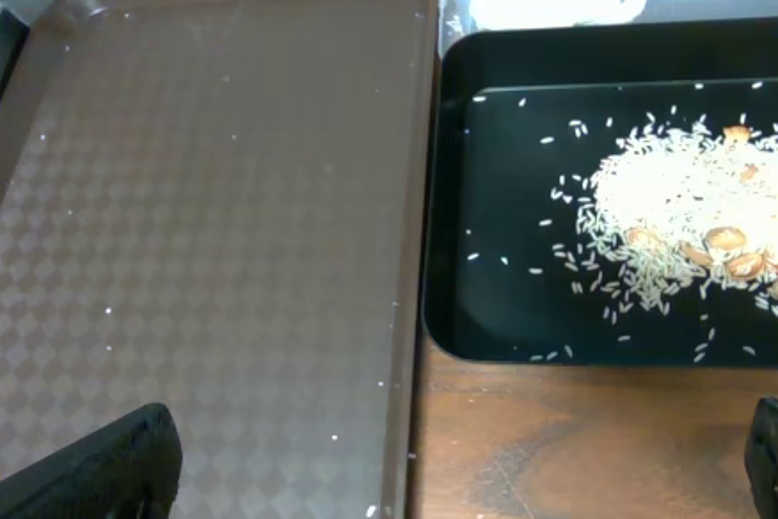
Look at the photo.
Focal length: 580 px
If the gripper were to line up with the brown tray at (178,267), would it shift left or right? Answer: Left.
Tell me how much farther the gripper must advance to line up with the brown tray. Answer: About 22.8 cm.
